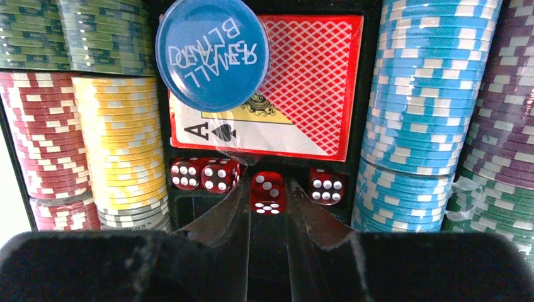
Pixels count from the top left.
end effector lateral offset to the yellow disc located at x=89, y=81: left 8 cm
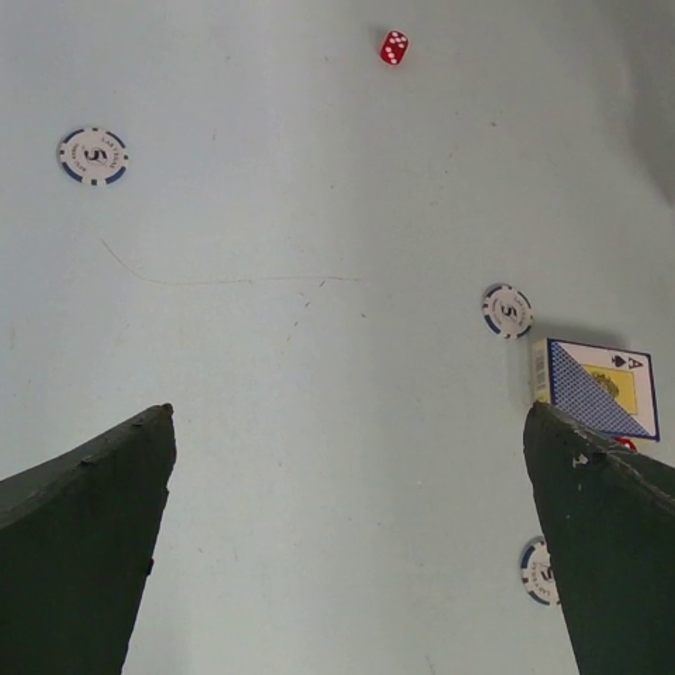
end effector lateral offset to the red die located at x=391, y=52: right 3 cm
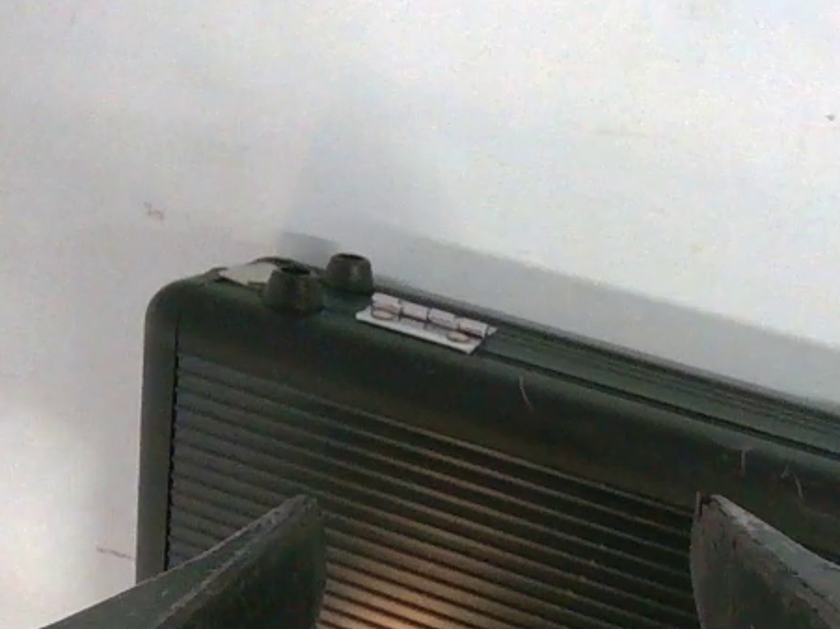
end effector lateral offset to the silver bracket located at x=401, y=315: left 3 cm
